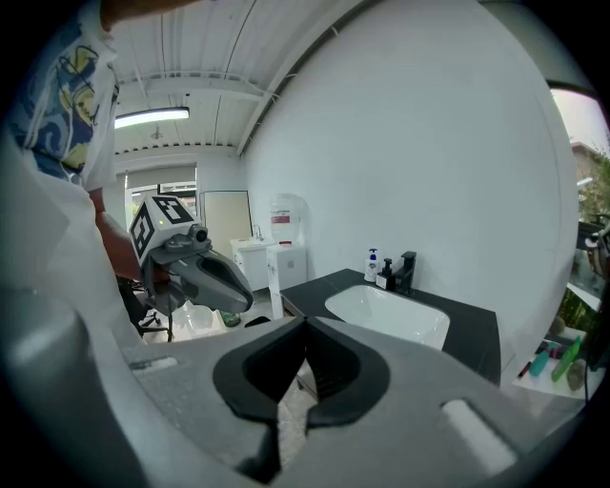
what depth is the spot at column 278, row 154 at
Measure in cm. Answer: about 148.7 centimeters
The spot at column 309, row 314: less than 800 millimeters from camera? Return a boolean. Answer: true
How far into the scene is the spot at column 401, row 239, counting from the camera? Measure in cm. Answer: about 59.3 centimeters
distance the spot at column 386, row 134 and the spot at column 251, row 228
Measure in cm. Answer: about 279.3 centimeters
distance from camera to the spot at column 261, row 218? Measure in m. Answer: about 2.262 meters
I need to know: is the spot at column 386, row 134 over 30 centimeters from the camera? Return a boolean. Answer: true
